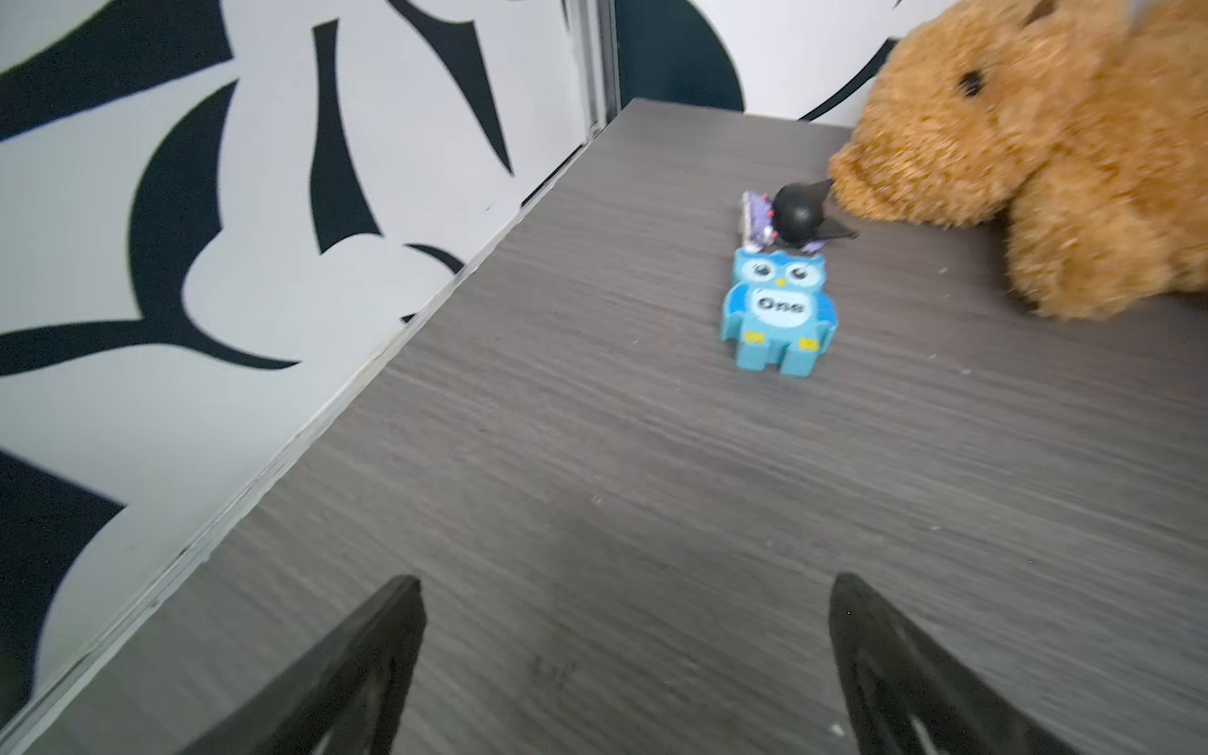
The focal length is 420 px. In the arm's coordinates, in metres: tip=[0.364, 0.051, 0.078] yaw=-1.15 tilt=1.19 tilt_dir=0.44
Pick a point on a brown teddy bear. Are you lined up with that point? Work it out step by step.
Brown teddy bear: at (1046, 150)
Going straight down, the gripper lands at: (626, 657)
Gap right in the image ≈ 0.227 m
Gap up in the image ≈ 0.198 m
Image right, in the arm's axes = (cos(yaw), sin(yaw)) = (cos(-1.15), sin(-1.15)) = (0.408, -0.913)
Image up, in the arm's axes = (-sin(yaw), cos(yaw)) = (0.913, 0.408)
Move = gap right · image right + gap up · image up = 0.227 · (0.408, -0.913) + 0.198 · (0.913, 0.408) = (0.273, -0.126) m
New position = tip + move = (0.364, 0.051) + (0.273, -0.126) = (0.637, -0.075) m
Length of the move = √(0.273² + (-0.126)²) = 0.301 m
Lined up (within 0.02 m)? 0.301 ≥ 0.02, so no
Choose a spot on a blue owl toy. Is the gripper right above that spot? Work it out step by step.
Blue owl toy: at (777, 313)
Going straight down, the gripper lands at: (626, 657)
Gap right in the image ≈ 0.081 m
Gap up in the image ≈ 0.135 m
Image right, in the arm's axes = (cos(yaw), sin(yaw)) = (cos(-1.15), sin(-1.15)) = (0.408, -0.913)
Image up, in the arm's axes = (-sin(yaw), cos(yaw)) = (0.913, 0.408)
Move = gap right · image right + gap up · image up = 0.081 · (0.408, -0.913) + 0.135 · (0.913, 0.408) = (0.156, -0.019) m
New position = tip + move = (0.364, 0.051) + (0.156, -0.019) = (0.520, 0.032) m
Length of the move = √(0.156² + (-0.019)²) = 0.157 m
Lined up (within 0.02 m)? 0.157 ≥ 0.02, so no
